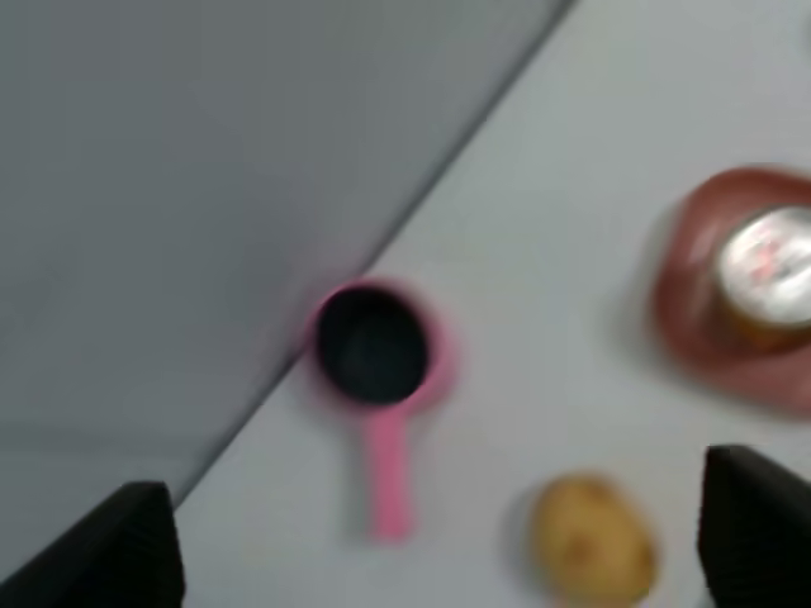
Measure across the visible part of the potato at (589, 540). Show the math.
True span ≈ 6.6 cm
Opposite edges: (529, 540), (654, 540)
Span in pixels = 654 − 529 = 125 px
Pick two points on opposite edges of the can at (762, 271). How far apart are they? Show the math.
True span ≈ 7.8 cm
Opposite edges: (762, 213), (762, 350)
Span in pixels = 350 − 213 = 137 px
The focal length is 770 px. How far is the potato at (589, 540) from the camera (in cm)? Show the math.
Depth = focal length × true span / span in pixels = 770 × 6.6 / 125 = 40.7 cm
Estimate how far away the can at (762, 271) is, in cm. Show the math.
Depth = focal length × true span / span in pixels = 770 × 7.8 / 137 = 43.8 cm
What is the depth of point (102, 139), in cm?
32.0
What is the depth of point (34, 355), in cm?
36.4
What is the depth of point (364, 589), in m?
0.491
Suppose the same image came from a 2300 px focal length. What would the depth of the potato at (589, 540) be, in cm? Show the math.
Depth = focal length × true span / span in pixels = 2300 × 6.6 / 125 = 121.4 cm
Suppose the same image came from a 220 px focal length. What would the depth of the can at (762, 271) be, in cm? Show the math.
Depth = focal length × true span / span in pixels = 220 × 7.8 / 137 = 12.5 cm
